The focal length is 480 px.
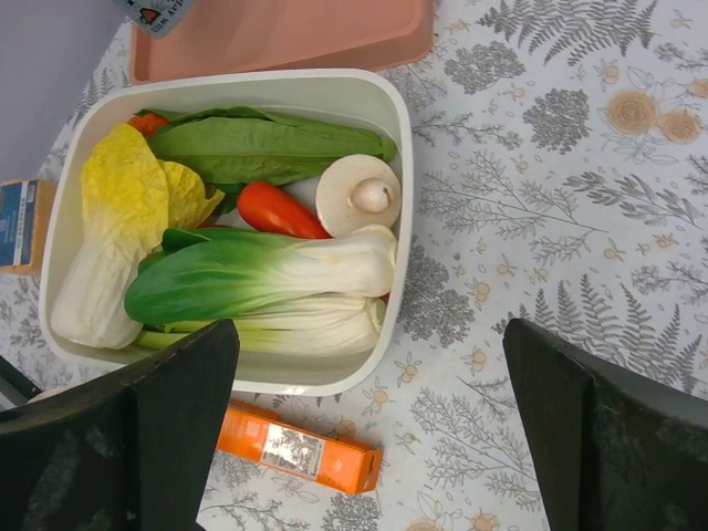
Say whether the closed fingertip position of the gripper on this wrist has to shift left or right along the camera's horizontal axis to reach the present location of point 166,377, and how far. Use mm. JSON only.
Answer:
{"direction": "left", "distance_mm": 44}

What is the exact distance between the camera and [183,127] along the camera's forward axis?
46.1 centimetres

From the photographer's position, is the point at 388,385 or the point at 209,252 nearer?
the point at 209,252

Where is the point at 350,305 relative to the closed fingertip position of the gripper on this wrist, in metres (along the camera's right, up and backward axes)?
(-0.008, -0.014, -0.249)

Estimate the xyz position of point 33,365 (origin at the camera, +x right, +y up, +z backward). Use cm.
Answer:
(-36.9, -11.6, -56.0)

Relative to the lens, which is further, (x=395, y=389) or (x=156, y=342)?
(x=156, y=342)

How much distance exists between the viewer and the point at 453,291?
1.398ft

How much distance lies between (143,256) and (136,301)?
59 mm

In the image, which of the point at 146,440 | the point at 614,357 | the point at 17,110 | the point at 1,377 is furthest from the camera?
the point at 17,110

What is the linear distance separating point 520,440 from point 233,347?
1.037 feet

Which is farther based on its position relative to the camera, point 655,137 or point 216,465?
point 216,465

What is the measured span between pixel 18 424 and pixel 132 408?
1.8cm

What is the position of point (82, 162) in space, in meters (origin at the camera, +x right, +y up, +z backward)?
(-0.276, 0.105, -0.496)

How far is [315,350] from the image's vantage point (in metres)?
0.412

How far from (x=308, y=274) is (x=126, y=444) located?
1.007 ft

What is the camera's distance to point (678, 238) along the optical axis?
1.235 feet

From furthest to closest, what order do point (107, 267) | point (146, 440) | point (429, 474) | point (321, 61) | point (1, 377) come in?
point (1, 377) > point (321, 61) > point (107, 267) > point (429, 474) > point (146, 440)

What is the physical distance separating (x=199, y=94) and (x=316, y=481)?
0.372 m

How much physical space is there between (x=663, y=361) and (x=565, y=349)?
0.322 metres

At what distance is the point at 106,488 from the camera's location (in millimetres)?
79

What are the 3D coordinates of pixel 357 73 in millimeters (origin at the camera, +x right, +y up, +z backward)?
(3, 161, -403)

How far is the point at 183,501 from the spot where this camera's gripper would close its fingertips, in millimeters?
68

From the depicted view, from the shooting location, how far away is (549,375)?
0.366 feet

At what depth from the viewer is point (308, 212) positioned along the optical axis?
45.1 centimetres

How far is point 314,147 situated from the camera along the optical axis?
443 millimetres

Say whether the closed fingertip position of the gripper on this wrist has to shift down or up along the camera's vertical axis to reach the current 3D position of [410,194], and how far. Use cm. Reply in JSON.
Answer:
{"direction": "up", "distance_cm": 7.5}

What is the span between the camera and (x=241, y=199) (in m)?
0.461
